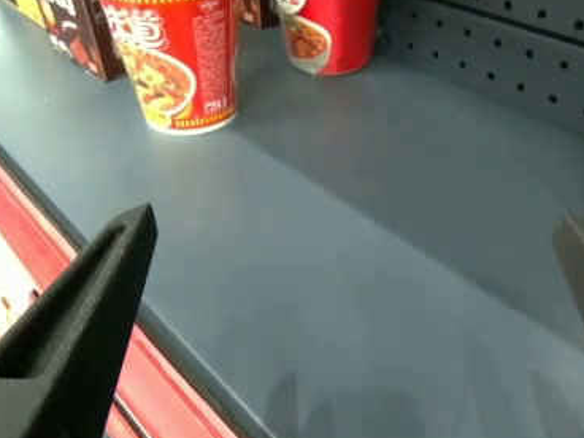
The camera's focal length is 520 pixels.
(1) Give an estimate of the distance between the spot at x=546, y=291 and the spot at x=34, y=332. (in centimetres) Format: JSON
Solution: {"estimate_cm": 22.8}
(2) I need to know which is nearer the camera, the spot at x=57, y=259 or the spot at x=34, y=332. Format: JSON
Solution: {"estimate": "spot at x=34, y=332"}
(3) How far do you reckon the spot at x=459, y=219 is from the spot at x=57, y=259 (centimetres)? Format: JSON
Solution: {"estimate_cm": 22.0}
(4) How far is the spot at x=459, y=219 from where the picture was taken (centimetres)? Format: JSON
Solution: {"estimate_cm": 28.3}
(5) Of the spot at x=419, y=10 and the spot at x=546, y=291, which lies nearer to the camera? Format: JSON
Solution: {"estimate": "spot at x=546, y=291"}
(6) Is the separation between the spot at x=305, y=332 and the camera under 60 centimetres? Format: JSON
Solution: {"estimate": true}
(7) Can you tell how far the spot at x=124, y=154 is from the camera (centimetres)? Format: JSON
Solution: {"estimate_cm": 34.8}
